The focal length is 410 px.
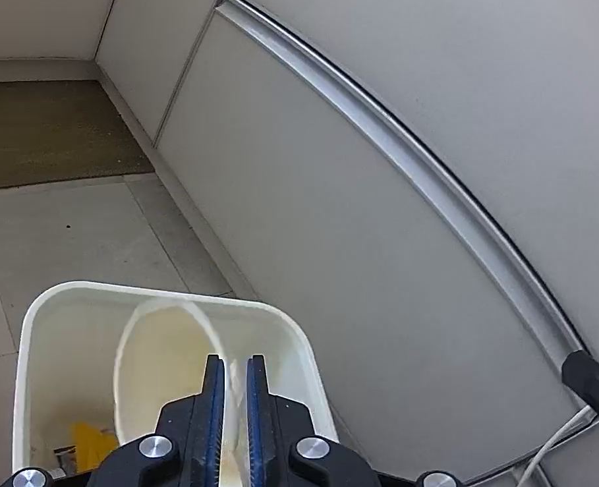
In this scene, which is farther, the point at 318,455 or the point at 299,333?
the point at 299,333

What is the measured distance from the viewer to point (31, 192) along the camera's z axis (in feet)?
1.915

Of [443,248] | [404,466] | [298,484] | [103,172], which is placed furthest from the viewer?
[103,172]

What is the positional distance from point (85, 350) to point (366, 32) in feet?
1.380

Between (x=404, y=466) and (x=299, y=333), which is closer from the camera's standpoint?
(x=299, y=333)

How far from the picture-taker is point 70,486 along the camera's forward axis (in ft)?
0.207

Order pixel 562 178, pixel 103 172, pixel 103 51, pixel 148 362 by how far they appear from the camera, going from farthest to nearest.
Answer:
pixel 103 51, pixel 103 172, pixel 562 178, pixel 148 362

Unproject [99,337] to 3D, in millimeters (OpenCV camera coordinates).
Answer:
(-152, 72, 278)

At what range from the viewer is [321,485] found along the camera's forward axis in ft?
0.230

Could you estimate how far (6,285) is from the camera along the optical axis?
45.5 cm

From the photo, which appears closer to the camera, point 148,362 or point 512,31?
point 148,362

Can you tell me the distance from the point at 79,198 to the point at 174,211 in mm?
185

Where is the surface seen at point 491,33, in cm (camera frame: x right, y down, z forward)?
(18.9, -20.0, 31.9)

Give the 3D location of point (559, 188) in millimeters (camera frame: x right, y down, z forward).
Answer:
(235, -52, 308)

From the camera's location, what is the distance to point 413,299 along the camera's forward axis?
419 millimetres

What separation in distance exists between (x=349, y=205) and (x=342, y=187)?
0.87 inches

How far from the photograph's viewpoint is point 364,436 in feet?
1.585

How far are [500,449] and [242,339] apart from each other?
0.305 m

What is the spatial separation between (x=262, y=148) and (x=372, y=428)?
39.0 cm

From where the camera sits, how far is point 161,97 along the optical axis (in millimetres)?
664

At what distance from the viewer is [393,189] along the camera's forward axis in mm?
417

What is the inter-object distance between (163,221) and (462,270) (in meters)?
0.530

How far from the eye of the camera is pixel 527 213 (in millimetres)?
331
